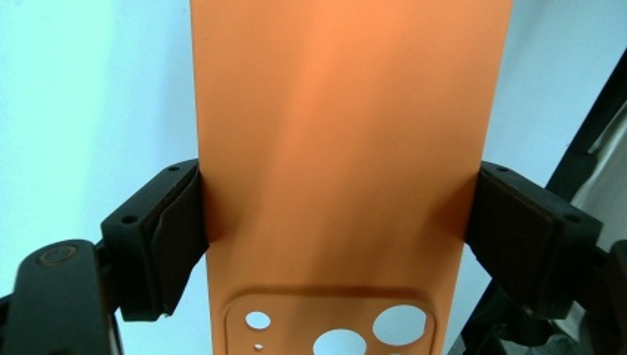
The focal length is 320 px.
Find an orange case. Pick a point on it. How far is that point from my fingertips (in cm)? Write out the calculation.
Where the fingertips would meet: at (342, 183), depth: about 11.2 cm
Orange case: at (345, 85), depth: about 7.3 cm
Forward = object depth - fingertip depth = 7.3 - 11.2 = -3.9 cm
Right of the fingertips: about -0.3 cm
Down from the fingertips: about -2.3 cm
Total distance = sqrt(forward^2 + right^2 + down^2) = sqrt((-3.9)^2 + (-0.3)^2 + (-2.3)^2) = 4.5 cm
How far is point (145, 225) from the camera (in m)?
0.062
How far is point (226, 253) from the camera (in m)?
0.086
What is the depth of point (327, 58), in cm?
7.1
